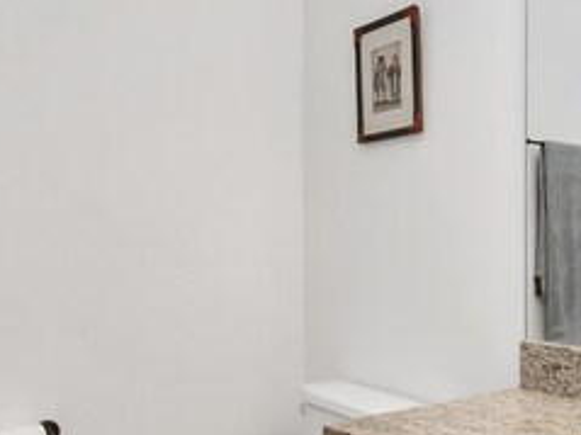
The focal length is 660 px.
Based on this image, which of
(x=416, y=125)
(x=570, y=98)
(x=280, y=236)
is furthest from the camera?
(x=280, y=236)

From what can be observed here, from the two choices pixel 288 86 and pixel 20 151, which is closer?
pixel 20 151

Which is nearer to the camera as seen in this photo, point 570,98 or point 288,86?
point 570,98

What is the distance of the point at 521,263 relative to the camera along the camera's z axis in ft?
4.83

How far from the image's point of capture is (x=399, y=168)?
180 cm

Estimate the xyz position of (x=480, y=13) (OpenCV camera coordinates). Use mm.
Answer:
(456, -485, 1585)

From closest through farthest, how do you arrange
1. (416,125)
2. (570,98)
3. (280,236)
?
(570,98)
(416,125)
(280,236)

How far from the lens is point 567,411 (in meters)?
1.20

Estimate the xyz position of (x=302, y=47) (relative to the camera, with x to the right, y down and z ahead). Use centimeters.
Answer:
(4, -56, 221)

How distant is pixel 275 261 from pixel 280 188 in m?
0.24

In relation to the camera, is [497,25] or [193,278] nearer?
[497,25]

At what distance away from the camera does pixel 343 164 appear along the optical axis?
6.59 feet

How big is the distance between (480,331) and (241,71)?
1.08 meters

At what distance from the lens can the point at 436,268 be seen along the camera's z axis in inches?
66.4

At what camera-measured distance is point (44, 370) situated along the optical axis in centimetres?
174

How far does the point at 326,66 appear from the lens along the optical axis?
2.10 meters

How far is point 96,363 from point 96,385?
6 cm

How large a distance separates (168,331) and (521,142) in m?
1.11

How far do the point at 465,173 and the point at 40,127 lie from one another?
110cm

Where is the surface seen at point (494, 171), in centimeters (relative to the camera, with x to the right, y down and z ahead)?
(48, -11, 154)

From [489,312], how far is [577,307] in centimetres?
22

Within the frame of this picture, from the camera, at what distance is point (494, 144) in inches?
60.8

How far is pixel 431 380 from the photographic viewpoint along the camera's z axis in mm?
1687
